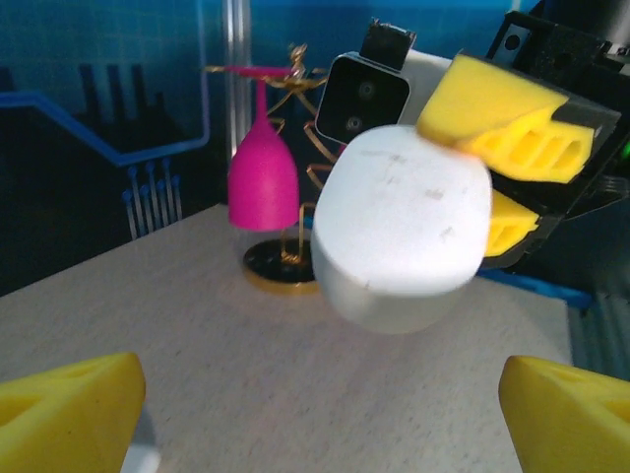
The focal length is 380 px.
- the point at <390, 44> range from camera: 18.0 centimeters
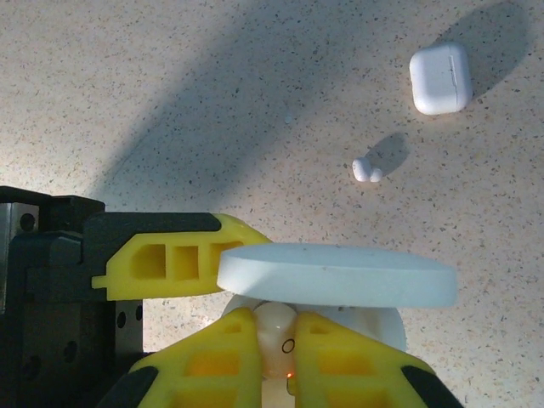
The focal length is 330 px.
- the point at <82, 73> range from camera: 39.9 centimeters
